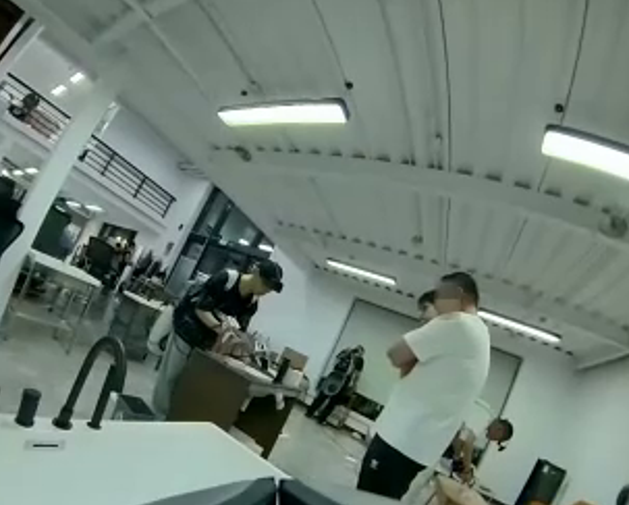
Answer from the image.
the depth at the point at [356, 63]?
About 2.17 m.
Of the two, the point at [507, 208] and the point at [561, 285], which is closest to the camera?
The point at [507, 208].
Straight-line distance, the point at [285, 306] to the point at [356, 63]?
About 4.20 m.
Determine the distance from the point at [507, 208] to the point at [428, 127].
About 0.90 m.
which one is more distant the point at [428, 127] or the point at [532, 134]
The point at [428, 127].
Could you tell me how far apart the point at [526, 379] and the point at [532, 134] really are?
About 4.68 m.
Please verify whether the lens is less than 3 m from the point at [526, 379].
No.
